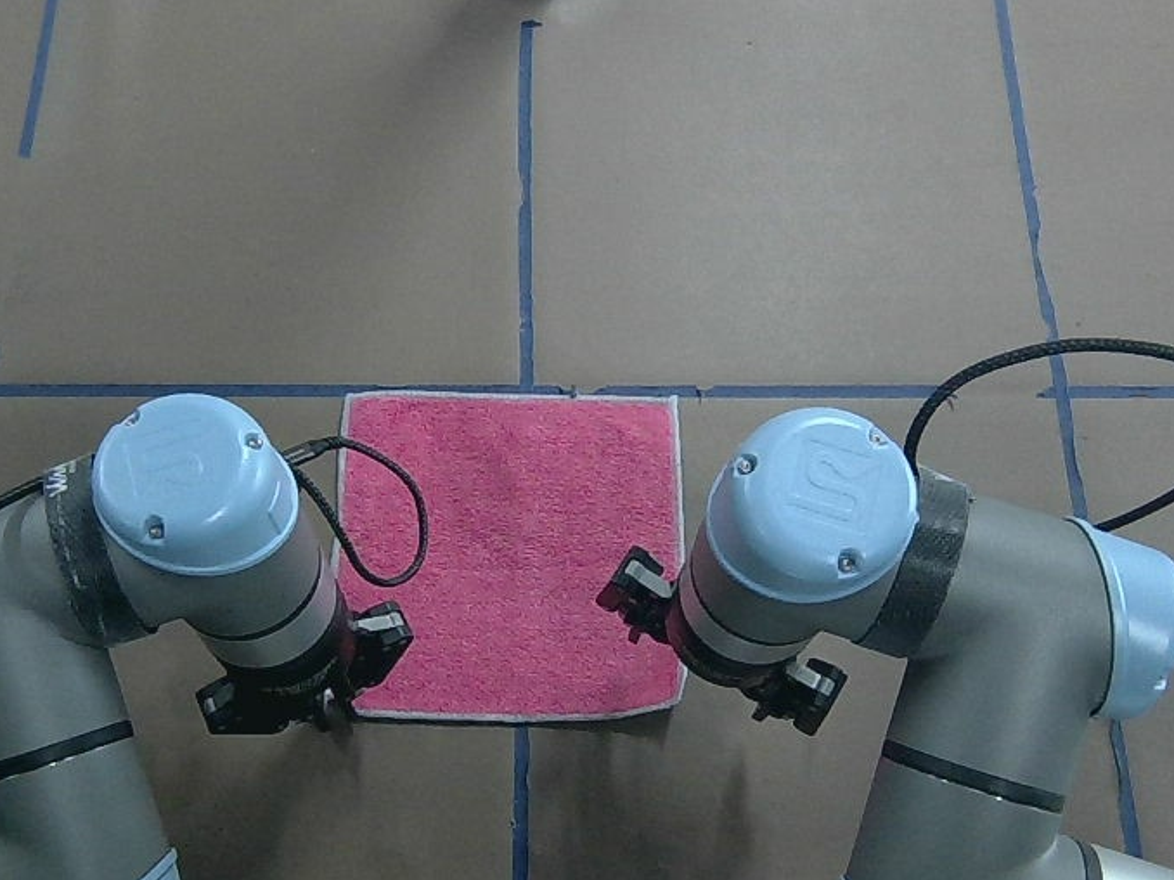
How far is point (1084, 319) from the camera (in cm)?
92.8
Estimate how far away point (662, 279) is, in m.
0.933
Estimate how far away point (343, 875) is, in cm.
77.6
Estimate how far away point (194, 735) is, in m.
0.802
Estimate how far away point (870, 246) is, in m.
0.943
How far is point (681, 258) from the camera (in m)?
0.938
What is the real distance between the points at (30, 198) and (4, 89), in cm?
11.4
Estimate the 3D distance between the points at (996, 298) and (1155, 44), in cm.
30.2
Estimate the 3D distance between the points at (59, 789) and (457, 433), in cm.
44.4
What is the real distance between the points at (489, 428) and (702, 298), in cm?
19.7
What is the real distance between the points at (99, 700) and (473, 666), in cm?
32.9
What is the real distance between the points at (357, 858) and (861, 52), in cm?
76.1
